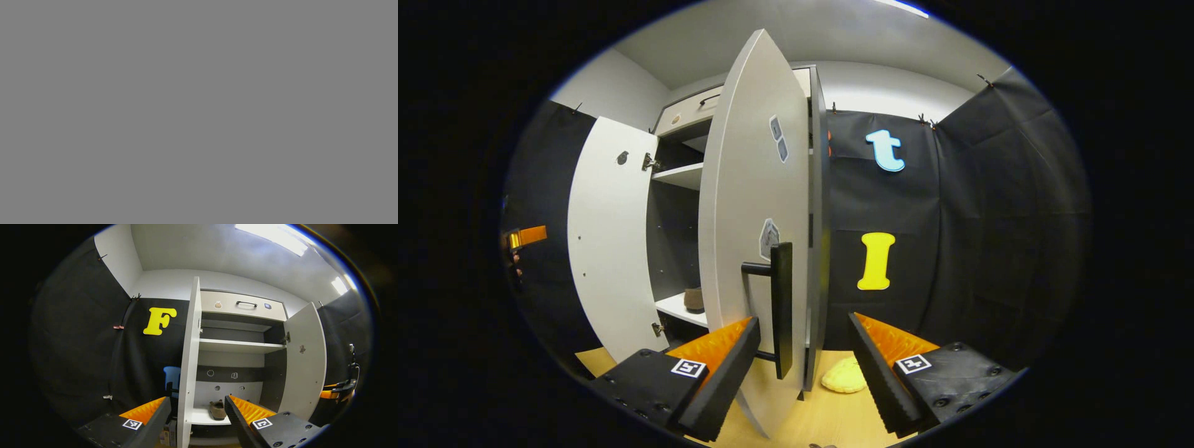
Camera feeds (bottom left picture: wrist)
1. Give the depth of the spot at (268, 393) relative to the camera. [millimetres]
Roughly 537 millimetres.
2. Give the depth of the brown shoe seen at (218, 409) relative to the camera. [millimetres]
Roughly 498 millimetres.
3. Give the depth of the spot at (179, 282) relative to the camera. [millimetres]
Roughly 1646 millimetres.
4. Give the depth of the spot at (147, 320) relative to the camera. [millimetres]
Roughly 978 millimetres.
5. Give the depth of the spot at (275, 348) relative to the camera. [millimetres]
Roughly 518 millimetres.
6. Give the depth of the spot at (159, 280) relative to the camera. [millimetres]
Roughly 1702 millimetres.
